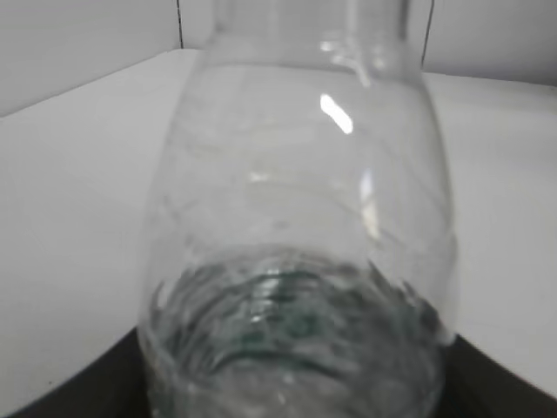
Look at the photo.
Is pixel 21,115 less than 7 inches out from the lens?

No

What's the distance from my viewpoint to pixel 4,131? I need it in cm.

40.3 centimetres

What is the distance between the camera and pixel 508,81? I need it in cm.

63.7 centimetres

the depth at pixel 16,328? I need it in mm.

207 millimetres

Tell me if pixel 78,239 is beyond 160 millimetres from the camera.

Yes

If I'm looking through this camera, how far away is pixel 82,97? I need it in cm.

49.3 centimetres

